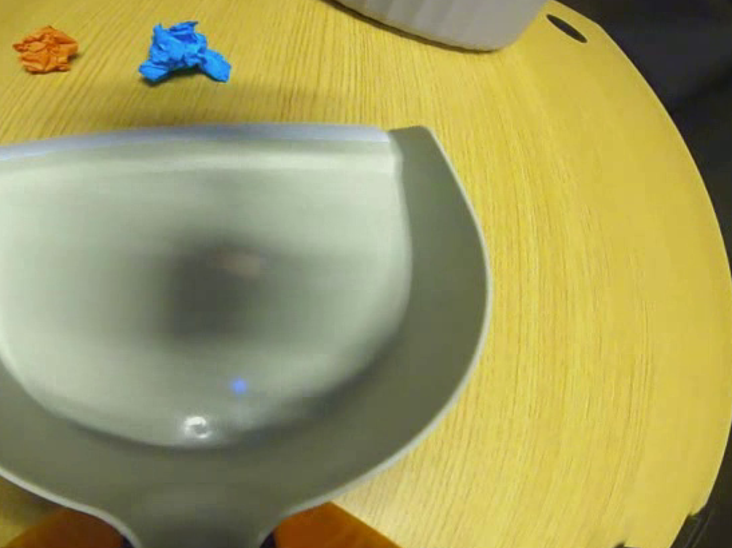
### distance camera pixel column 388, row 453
0.113 meters

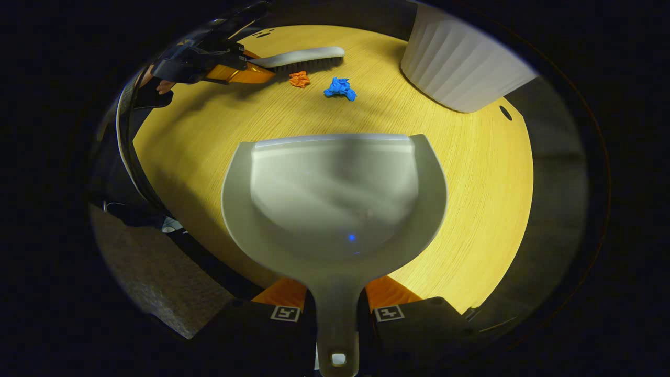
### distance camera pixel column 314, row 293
0.092 meters

